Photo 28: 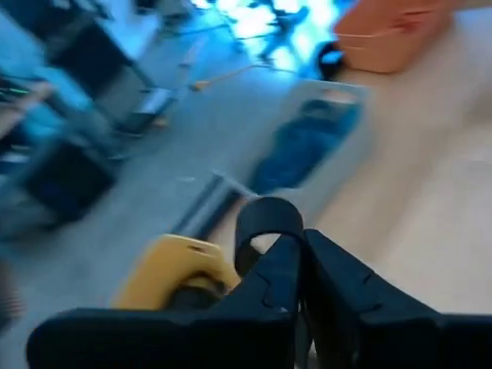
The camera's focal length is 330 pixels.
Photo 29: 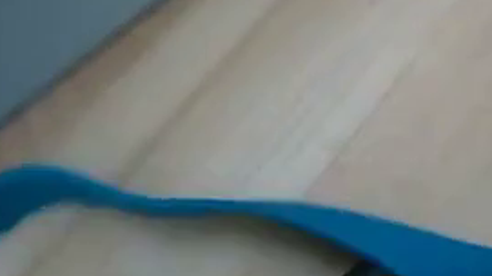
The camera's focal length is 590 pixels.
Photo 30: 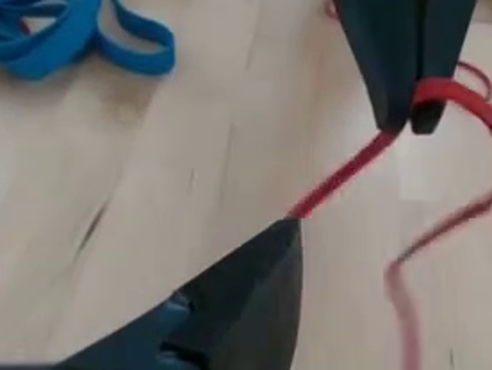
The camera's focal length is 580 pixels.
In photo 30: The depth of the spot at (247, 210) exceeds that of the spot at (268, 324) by 0.21 m.
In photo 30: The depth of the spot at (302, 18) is 0.41 m.
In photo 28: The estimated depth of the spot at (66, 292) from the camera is 2.09 m.
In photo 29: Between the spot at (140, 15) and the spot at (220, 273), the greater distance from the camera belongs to the spot at (140, 15).
